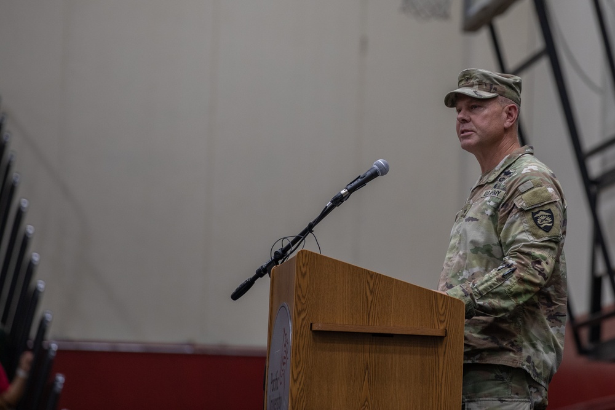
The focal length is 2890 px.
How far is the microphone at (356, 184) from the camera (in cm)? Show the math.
Opposite edges: (335, 206), (387, 161)
Actual size across the line of sight ≈ 20.8 cm
Size in pixels = √((387 − 335)² + (206 − 161)²) = 69 px
Distance = focal length × actual size ÷ size in pixels = 2890 × 20.8 ÷ 69 = 871.2 cm
